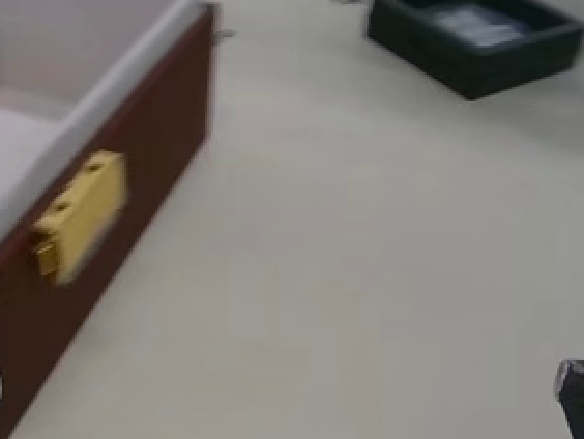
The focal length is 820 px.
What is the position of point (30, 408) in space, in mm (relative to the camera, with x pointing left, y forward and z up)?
(67, 200, -48)

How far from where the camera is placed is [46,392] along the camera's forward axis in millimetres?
205

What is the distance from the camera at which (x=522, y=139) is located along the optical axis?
1.096 feet

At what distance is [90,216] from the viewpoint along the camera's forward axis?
0.641 feet

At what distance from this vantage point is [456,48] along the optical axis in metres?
0.356

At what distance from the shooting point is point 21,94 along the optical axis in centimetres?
30.6

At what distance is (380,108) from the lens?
1.123 ft

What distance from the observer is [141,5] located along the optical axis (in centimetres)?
28.3

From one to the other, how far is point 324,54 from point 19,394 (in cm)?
23.5

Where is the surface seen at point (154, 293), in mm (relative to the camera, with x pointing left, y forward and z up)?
(41, 241, -22)

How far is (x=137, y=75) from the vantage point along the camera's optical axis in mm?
232

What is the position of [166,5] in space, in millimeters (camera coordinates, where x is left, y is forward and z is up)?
(43, 280, 72)

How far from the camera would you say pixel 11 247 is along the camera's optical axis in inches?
6.69
